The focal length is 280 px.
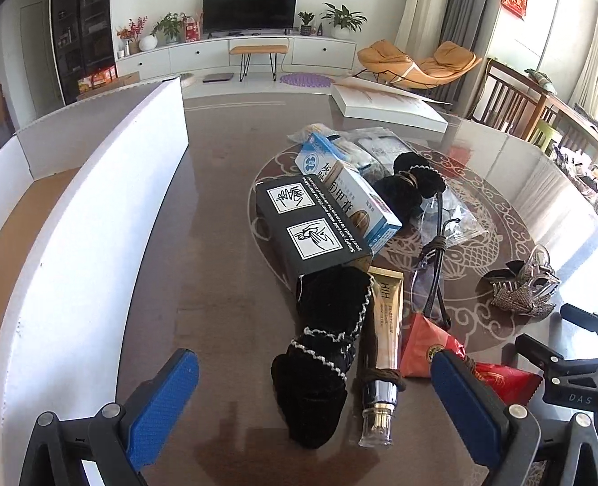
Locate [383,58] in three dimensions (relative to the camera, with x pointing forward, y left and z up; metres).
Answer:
(1.731, -0.619, 1.452)

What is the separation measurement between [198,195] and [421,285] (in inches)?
8.95

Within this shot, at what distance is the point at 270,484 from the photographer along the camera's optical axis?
11.2cm

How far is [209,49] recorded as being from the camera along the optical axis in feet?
6.879

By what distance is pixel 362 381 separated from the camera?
14.8 cm

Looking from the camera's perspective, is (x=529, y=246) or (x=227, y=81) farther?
(x=227, y=81)

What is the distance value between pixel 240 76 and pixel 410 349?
2756mm

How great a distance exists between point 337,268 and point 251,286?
0.067 meters

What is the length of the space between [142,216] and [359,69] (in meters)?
2.928

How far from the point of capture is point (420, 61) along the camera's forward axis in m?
1.937

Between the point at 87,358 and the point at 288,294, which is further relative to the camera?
the point at 288,294

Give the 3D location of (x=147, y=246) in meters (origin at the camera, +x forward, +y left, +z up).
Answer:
(0.221, 0.135, 0.000)

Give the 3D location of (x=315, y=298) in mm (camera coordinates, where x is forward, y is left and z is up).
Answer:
(155, -9, -32)

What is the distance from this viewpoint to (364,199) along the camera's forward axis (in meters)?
0.211

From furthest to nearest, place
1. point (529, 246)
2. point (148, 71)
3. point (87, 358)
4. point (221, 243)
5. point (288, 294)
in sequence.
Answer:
point (148, 71) > point (529, 246) > point (221, 243) > point (288, 294) > point (87, 358)

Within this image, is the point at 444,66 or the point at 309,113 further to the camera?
the point at 444,66

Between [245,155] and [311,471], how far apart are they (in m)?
0.320

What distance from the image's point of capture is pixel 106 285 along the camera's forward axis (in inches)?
5.95

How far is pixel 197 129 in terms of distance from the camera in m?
0.369

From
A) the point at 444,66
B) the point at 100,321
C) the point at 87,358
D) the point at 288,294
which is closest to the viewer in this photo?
the point at 87,358

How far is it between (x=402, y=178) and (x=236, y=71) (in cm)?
272.1

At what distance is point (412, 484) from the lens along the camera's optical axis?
110mm

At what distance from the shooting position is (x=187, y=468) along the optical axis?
11.2 centimetres
